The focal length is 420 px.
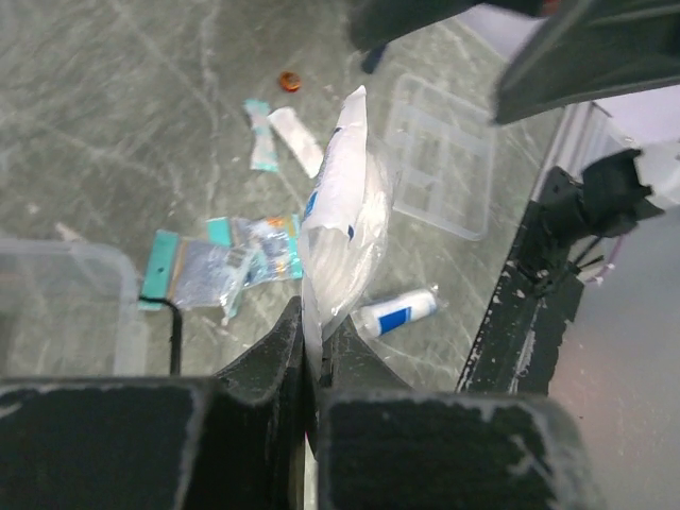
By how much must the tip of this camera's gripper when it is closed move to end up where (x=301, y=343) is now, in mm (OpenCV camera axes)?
(-10, 2, -48)

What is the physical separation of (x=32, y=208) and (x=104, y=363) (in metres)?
0.157

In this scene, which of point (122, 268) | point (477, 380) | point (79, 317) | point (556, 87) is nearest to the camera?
point (556, 87)

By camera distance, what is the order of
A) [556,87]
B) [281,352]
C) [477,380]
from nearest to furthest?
[281,352]
[556,87]
[477,380]

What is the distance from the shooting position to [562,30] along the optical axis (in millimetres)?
114

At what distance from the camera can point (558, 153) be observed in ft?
2.126

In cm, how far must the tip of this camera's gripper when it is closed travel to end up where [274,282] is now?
28.8

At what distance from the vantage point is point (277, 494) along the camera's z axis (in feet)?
0.221

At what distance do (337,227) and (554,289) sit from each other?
20.69 inches

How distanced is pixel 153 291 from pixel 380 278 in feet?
0.780

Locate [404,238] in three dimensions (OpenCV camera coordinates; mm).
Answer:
(79, -23, 502)

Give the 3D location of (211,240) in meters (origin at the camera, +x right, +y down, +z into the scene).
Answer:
(-0.128, -0.017, 0.421)

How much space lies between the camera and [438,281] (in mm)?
502

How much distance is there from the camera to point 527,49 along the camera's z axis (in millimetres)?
118

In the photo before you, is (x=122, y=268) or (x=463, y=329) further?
(x=463, y=329)

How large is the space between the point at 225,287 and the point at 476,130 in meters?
0.421

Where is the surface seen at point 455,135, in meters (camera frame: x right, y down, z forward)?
(0.163, -0.171, 0.581)

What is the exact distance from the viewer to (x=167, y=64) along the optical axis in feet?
1.514

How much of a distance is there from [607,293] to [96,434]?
69.2 cm

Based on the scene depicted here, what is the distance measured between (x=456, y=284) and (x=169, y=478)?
1.657 feet

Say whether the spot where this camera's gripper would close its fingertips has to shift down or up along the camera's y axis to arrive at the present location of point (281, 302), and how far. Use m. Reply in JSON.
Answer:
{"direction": "down", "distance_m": 0.027}

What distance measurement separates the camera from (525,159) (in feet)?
2.031

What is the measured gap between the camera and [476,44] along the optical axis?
65.9cm

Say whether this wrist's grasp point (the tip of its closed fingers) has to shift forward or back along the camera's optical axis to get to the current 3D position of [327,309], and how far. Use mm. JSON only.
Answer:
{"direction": "back", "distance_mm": 36}

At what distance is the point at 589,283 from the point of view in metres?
0.585

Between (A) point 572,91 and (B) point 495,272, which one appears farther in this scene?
(B) point 495,272

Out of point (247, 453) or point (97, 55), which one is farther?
point (97, 55)
